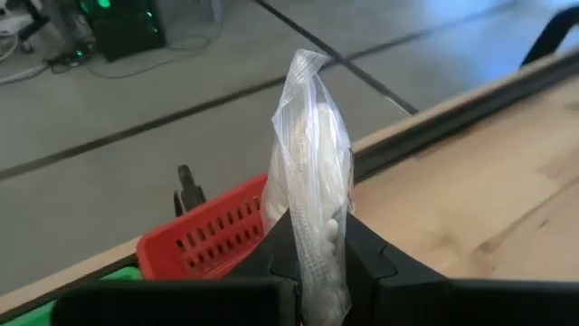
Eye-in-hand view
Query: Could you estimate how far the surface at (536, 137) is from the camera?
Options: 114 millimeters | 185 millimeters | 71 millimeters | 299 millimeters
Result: 299 millimeters
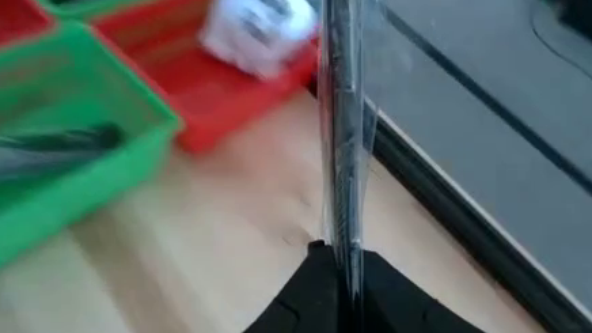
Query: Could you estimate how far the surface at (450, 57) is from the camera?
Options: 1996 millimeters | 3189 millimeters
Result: 1996 millimeters
